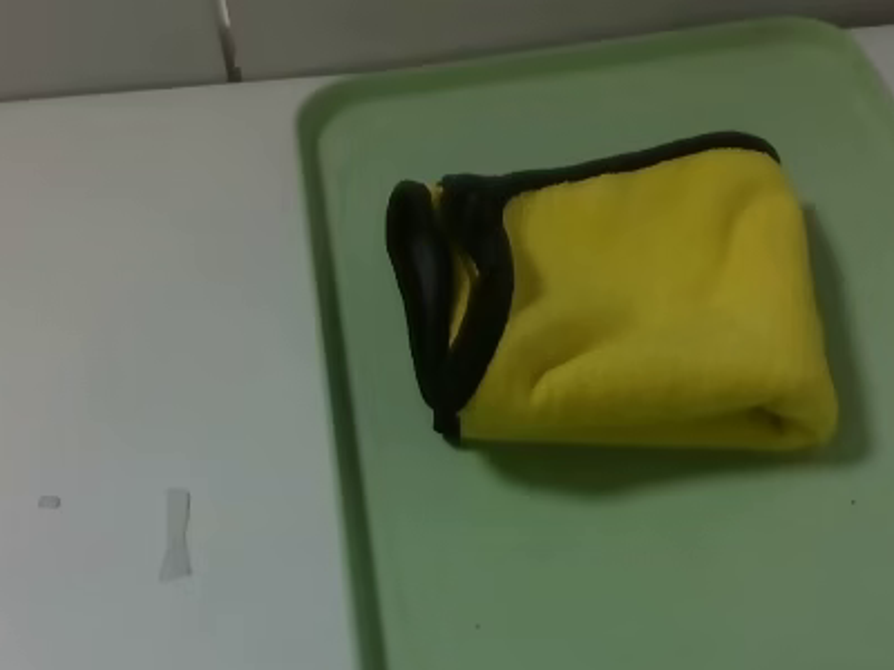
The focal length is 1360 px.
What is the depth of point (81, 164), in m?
0.624
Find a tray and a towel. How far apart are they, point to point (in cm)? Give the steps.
Tray: at (685, 597), depth ≈ 46.0 cm
Towel: at (638, 298), depth ≈ 49.2 cm
Difference in the image plane ≈ 10.7 cm
Depth difference = 49.2 − 46.0 = 3.2 cm
Distance = √(difference in the image plane² + depth difference²) = √(10.7² + 3.2²) = 11.2 cm
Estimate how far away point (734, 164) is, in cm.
53.2
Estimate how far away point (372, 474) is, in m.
0.500
